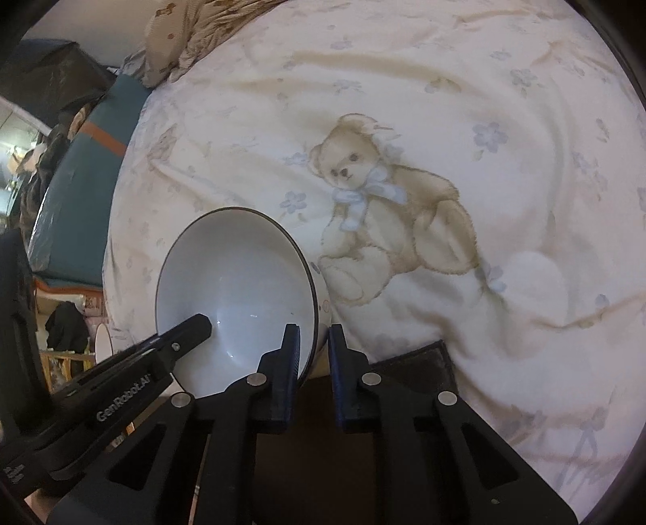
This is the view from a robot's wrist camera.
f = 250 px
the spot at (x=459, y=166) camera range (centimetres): 11.1
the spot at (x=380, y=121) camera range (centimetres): 13.9
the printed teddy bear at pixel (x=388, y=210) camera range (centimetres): 14.4
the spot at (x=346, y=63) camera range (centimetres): 16.4
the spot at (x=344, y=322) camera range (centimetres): 15.3
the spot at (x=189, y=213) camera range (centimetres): 26.3
